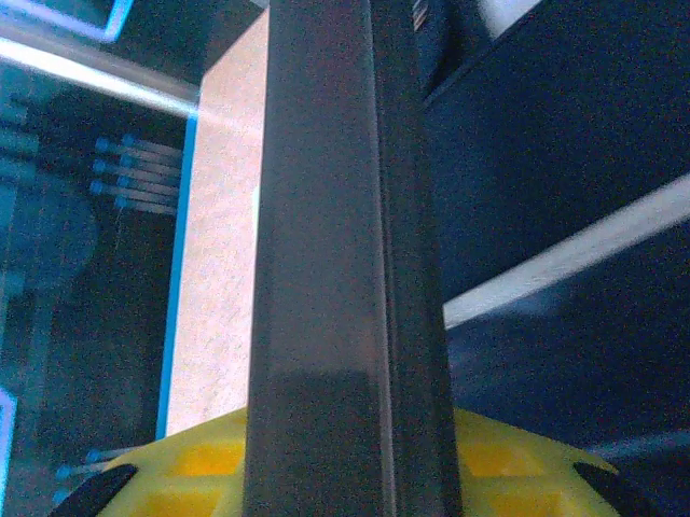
**Question:** From where the camera stands, is point <375, 166> or point <219, 294> closer?
**Answer:** The closer one is point <375, 166>.

**Question:** From where the camera stands, is point <322, 166> or point <608, 83> closer?
**Answer:** The closer one is point <322, 166>.

**Question:** From where the camera stands, is point <450, 89> or point <95, 294> closer?
**Answer:** The closer one is point <450, 89>.

